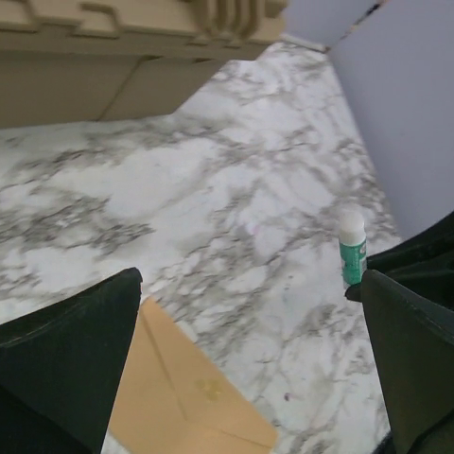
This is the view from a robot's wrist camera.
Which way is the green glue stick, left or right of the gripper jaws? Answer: right
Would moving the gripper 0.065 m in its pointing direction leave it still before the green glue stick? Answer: yes
